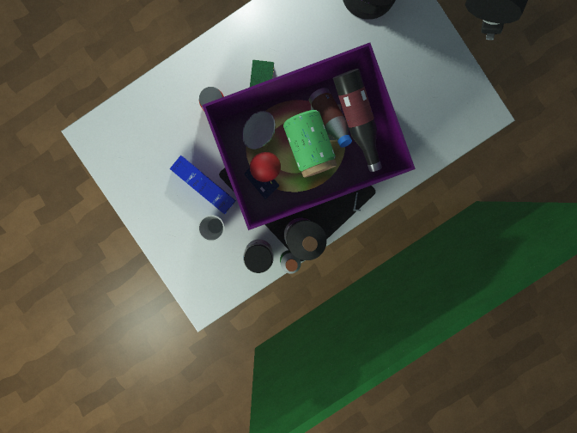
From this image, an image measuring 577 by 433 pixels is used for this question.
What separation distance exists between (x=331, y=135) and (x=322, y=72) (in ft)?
0.581

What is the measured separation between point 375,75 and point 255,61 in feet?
1.087

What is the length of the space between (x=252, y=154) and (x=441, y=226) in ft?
3.296

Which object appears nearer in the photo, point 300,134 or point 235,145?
point 300,134

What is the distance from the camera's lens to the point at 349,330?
4.978ft

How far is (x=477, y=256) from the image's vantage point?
4.744 feet

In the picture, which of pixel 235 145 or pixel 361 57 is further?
pixel 235 145

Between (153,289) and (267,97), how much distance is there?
1.023 meters

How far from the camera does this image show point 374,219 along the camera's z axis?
1988 mm

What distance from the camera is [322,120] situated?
1151 mm

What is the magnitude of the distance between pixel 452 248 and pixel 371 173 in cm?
47.2

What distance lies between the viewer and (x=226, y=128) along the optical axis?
133.2cm

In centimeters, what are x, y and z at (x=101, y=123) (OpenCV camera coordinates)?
(-50.1, -25.0, 131.8)

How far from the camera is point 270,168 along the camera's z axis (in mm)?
1155

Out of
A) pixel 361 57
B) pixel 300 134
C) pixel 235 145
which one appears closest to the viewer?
pixel 300 134

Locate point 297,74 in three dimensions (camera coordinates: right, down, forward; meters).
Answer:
(0.020, -0.323, 1.140)

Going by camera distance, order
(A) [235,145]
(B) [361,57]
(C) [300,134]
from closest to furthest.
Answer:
(C) [300,134]
(B) [361,57]
(A) [235,145]

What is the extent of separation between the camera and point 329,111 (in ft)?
3.794

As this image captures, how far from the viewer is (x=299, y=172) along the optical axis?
124.5 centimetres

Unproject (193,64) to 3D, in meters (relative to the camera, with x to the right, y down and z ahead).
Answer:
(-0.253, -0.407, 1.324)

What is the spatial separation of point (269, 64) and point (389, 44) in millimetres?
327

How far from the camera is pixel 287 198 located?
1.346m
